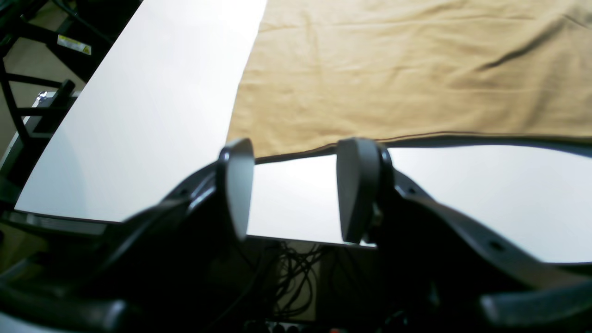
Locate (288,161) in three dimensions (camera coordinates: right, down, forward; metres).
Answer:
(-0.012, -0.007, 0.243)

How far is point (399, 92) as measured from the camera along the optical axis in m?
0.26

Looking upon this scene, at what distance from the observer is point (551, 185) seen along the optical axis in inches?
7.87

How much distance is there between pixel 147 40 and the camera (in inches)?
14.58

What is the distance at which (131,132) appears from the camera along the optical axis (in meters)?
0.29

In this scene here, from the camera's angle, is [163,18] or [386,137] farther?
[163,18]

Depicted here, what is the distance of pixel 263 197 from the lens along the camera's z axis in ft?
0.75

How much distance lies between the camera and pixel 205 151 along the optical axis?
0.859ft

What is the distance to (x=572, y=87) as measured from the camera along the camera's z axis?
25.0cm

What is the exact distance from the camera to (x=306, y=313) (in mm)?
764

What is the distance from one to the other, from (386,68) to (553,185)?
0.19 meters

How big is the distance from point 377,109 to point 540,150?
5.67 inches

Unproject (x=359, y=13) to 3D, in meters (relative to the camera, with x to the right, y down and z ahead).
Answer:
(0.078, -0.207, 0.333)

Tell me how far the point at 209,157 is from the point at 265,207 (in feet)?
0.28

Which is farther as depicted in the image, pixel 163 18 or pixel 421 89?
pixel 163 18

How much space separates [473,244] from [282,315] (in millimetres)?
844

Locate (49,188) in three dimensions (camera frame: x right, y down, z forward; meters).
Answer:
(-0.269, 0.020, 0.265)

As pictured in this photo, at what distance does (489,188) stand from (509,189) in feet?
0.05

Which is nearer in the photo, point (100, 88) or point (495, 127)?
point (495, 127)

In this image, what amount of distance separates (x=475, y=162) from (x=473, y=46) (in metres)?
0.15

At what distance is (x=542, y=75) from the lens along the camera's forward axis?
25.8 centimetres
